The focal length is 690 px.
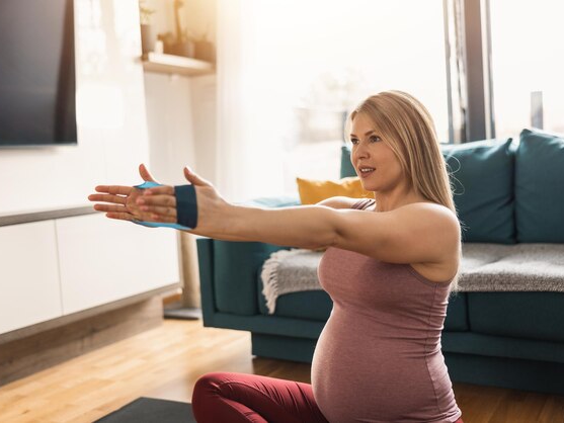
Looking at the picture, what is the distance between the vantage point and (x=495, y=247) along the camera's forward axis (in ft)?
9.61

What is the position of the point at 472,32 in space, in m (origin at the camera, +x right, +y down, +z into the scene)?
(1.03, -0.97, 3.75)

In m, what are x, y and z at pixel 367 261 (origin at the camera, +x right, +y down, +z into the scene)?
(0.17, 0.10, 1.37)

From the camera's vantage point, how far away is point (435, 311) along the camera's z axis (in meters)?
1.37

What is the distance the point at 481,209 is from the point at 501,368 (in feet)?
2.59

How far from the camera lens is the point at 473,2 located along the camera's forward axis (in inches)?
147

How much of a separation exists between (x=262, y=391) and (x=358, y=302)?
0.32 metres

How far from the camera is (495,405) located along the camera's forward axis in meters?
2.38

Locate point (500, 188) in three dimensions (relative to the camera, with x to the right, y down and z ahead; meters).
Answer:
(0.95, -0.10, 3.00)

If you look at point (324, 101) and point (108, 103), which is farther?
point (324, 101)

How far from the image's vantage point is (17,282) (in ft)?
9.34

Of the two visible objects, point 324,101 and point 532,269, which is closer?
point 532,269

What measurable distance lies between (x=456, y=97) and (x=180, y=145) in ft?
5.73

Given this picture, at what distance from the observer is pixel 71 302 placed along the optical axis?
3.10 metres

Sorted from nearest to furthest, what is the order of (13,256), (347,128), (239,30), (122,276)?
(347,128) → (13,256) → (122,276) → (239,30)

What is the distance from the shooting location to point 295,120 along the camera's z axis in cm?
437

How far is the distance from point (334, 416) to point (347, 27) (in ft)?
10.3

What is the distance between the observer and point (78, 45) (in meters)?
3.31

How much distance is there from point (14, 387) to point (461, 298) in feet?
6.19

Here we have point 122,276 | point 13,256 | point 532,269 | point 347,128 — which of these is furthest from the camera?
point 122,276

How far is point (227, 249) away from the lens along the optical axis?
2936 millimetres

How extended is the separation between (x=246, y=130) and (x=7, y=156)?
151 centimetres
